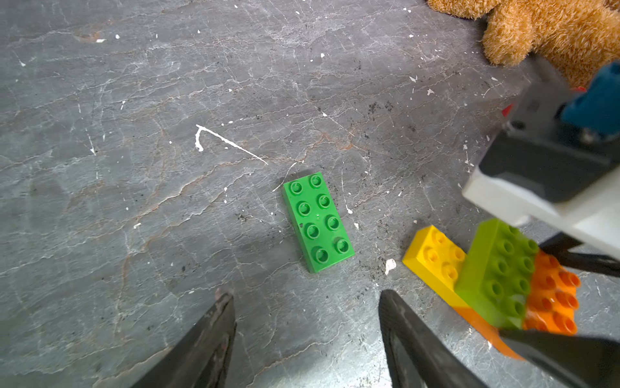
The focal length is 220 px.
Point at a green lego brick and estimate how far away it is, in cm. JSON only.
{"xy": [315, 219], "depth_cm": 15.7}
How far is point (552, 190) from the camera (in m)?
0.083
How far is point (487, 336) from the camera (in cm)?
16.0
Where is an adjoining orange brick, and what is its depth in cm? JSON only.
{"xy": [552, 305], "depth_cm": 14.0}
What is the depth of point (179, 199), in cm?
16.5
